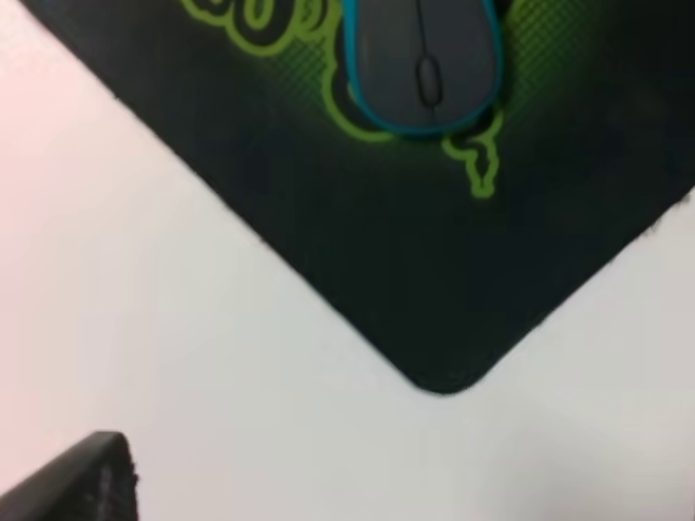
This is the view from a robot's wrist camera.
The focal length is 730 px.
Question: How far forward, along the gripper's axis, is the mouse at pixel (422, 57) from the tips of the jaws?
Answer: Approximately 17.4 cm.

